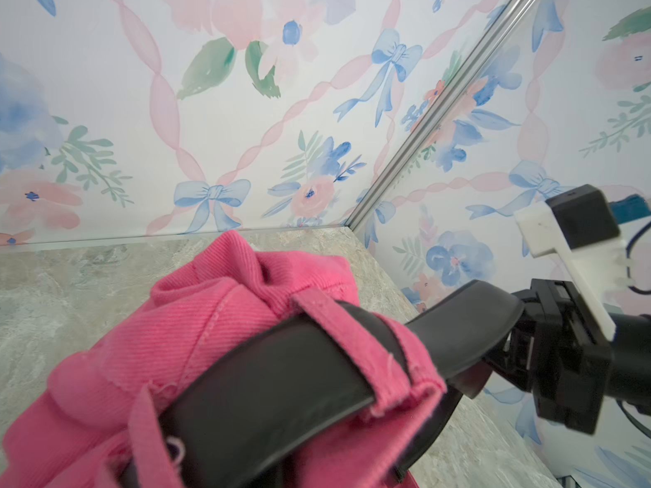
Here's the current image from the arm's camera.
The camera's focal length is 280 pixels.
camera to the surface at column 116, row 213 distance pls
15.0 inches.

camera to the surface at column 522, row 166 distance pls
26.1 inches.

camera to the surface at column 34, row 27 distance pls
8.6 inches.

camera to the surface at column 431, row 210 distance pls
31.0 inches.

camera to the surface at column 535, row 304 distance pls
9.1 inches.

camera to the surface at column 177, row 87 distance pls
13.0 inches.

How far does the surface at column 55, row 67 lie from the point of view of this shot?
9.6 inches.

